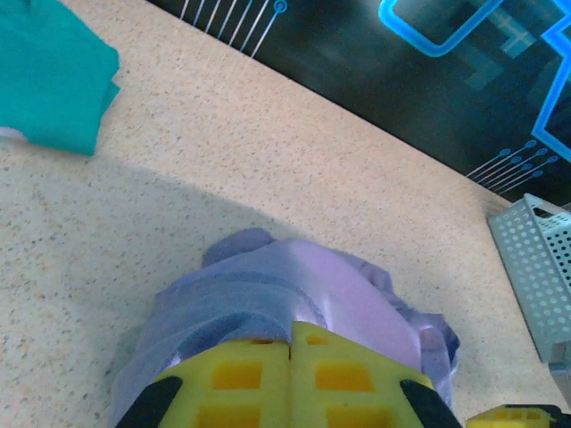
(1) checking depth order, the point at (130, 291) or the point at (370, 262) nearer the camera?
Solution: The point at (130, 291), by the look of it.
(2) Give the depth of the point at (188, 43) relative to the camera.
Solution: The point at (188, 43) sits about 461 mm away.
(3) Find the distance between the point at (563, 285) and the camera.
Solution: It's about 538 mm away.
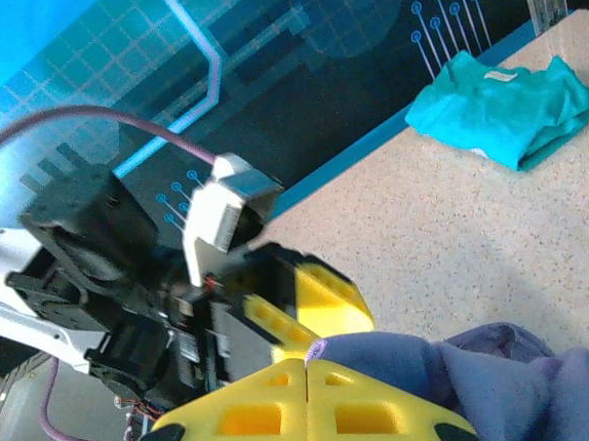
(4) checking depth order, the point at (148, 147) or the point at (115, 290) nearer the camera?
Solution: The point at (115, 290), by the look of it.
(5) Give the depth of the point at (133, 428) relative to the camera.
Solution: The point at (133, 428) sits about 543 mm away.
(6) Find the distance between the point at (15, 402) and the camera.
Solution: It's about 792 mm away.
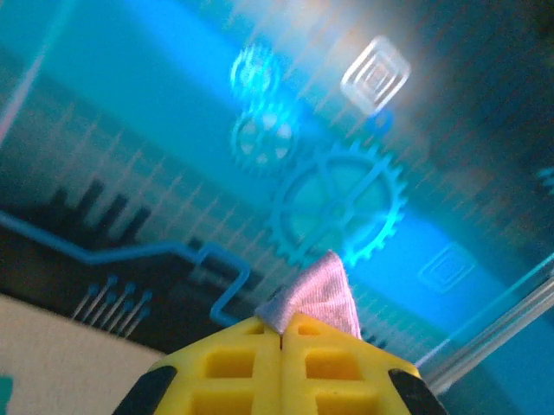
(7) checking depth order, the point at (345, 94) or the point at (342, 366) nearer the camera?
Solution: The point at (342, 366), by the look of it.
(8) Give the depth of the point at (313, 105) relative to the camera.
Solution: The point at (313, 105) sits about 553 mm away.
(9) Find the distance between the point at (190, 50) and the camera.
Solution: It's about 486 mm away.
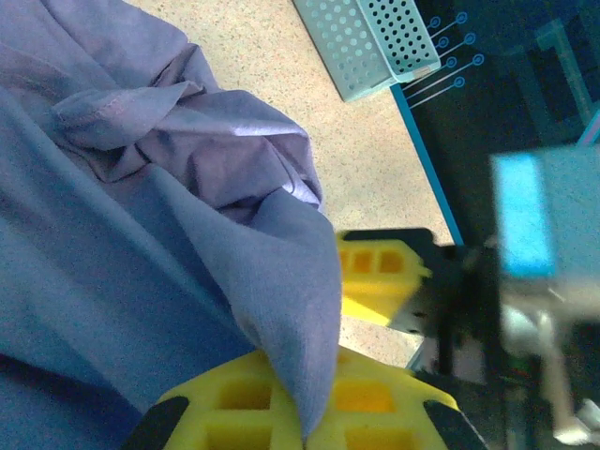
(10) checking depth order, the point at (342, 133) or the point at (33, 336) nearer the camera?
Solution: The point at (33, 336), by the look of it.
(11) Give the depth of the point at (81, 369) relative to the camera.
Solution: The point at (81, 369) sits about 144 mm away.
(12) Find the distance between the point at (290, 143) and the camera.
Solution: It's about 243 mm away.
